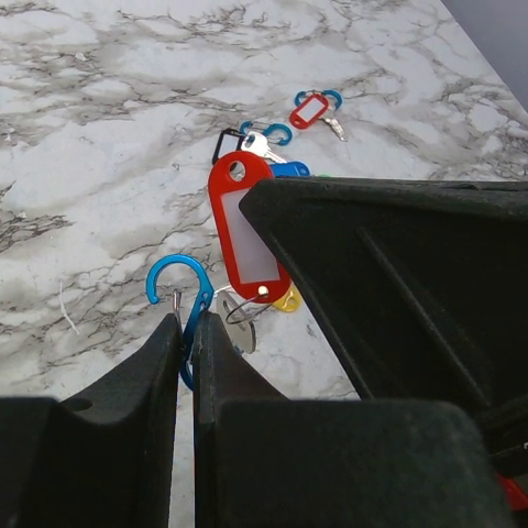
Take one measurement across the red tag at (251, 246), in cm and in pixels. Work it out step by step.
Physical span ≈ 5.0 cm
Edges: (235, 152), (261, 302)
Span in the image = √((261 - 235)² + (302 - 152)²) = 152 px
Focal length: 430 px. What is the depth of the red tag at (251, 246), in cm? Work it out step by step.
Depth = focal length · physical span / span in the image = 430 · 5.0 / 152 = 14.1 cm
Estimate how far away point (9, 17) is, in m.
0.41
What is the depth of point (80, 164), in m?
0.35
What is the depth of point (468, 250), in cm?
9.3
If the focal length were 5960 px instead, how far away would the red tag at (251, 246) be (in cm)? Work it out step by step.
Depth = focal length · physical span / span in the image = 5960 · 5.0 / 152 = 196.1 cm
